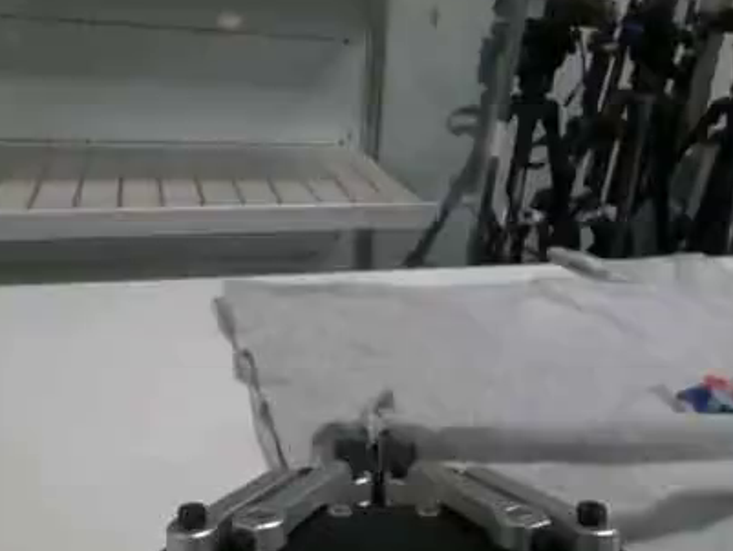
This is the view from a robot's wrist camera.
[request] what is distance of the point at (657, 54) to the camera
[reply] 47.3 inches
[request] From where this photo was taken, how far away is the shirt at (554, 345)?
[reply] 18.1 inches
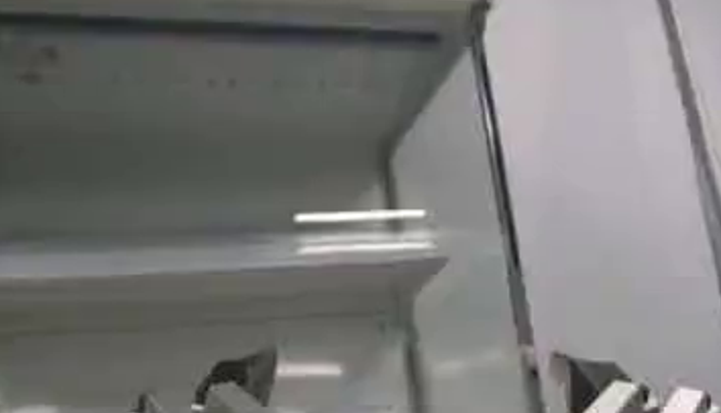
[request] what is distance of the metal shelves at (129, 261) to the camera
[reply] 41.0 inches
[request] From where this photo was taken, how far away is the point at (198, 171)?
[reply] 58.4 inches
